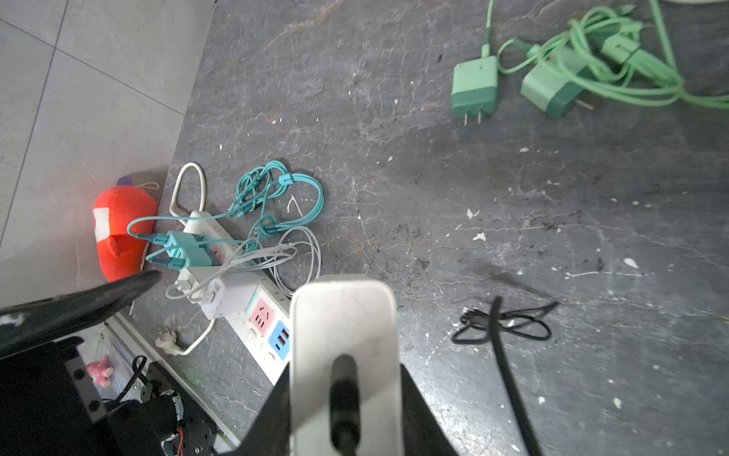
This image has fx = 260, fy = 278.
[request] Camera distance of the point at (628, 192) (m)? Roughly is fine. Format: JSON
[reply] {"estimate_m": 0.21}
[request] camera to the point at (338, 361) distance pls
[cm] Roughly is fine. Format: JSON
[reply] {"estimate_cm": 7}
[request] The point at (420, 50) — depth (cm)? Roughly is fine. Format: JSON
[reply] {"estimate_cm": 31}
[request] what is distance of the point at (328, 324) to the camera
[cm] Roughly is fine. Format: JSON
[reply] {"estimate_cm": 7}
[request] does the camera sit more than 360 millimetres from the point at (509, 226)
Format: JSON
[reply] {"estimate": false}
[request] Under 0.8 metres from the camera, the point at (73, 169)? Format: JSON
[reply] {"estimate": true}
